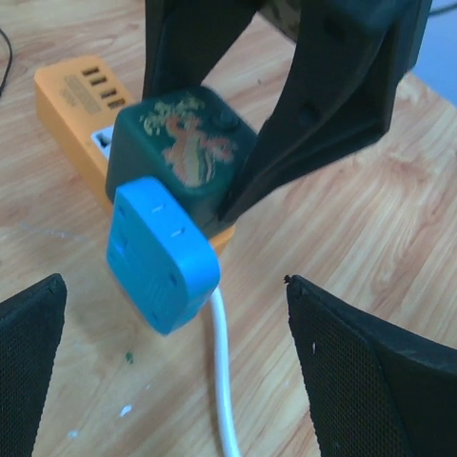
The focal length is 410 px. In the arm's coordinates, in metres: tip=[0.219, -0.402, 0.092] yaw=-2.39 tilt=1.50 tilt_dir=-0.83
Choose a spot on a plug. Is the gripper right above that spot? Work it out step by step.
Plug: at (162, 256)
Spot straight below the gripper: (170, 290)
Gap right in the picture ≈ -0.005 m
Gap up in the picture ≈ 0.010 m
Picture right, in the arm's axes = (cos(yaw), sin(yaw)) = (cos(-2.39), sin(-2.39)) = (-0.731, -0.683)
Picture up, in the arm's axes = (-sin(yaw), cos(yaw)) = (0.683, -0.731)
Move = gap right × picture right + gap up × picture up = -0.005 × (-0.731, -0.683) + 0.010 × (0.683, -0.731) = (0.010, -0.004) m
Target = tip + move = (0.219, -0.402) + (0.010, -0.004) = (0.229, -0.406) m
Length of the move = √(0.010² + (-0.004)²) = 0.011 m
Lined up (within 0.02 m)? 0.011 < 0.02, so yes
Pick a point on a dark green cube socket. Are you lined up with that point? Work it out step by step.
Dark green cube socket: at (182, 142)
Spot straight below the gripper: (170, 290)
Gap right in the picture ≈ -0.003 m
Gap up in the picture ≈ 0.060 m
Picture right, in the arm's axes = (cos(yaw), sin(yaw)) = (cos(-2.39), sin(-2.39)) = (-0.731, -0.683)
Picture up, in the arm's axes = (-sin(yaw), cos(yaw)) = (0.683, -0.731)
Move = gap right × picture right + gap up × picture up = -0.003 × (-0.731, -0.683) + 0.060 × (0.683, -0.731) = (0.043, -0.042) m
Target = tip + move = (0.219, -0.402) + (0.043, -0.042) = (0.262, -0.444) m
Length of the move = √(0.043² + (-0.042)²) = 0.060 m
Lined up (within 0.02 m)? 0.060 ≥ 0.02, so no
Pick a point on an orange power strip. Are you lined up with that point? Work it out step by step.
Orange power strip: at (81, 92)
Spot straight below the gripper: (170, 290)
Gap right in the picture ≈ -0.055 m
Gap up in the picture ≈ 0.148 m
Picture right, in the arm's axes = (cos(yaw), sin(yaw)) = (cos(-2.39), sin(-2.39)) = (-0.731, -0.683)
Picture up, in the arm's axes = (-sin(yaw), cos(yaw)) = (0.683, -0.731)
Move = gap right × picture right + gap up × picture up = -0.055 × (-0.731, -0.683) + 0.148 × (0.683, -0.731) = (0.141, -0.071) m
Target = tip + move = (0.219, -0.402) + (0.141, -0.071) = (0.360, -0.473) m
Length of the move = √(0.141² + (-0.071)²) = 0.158 m
Lined up (within 0.02 m)? 0.158 ≥ 0.02, so no
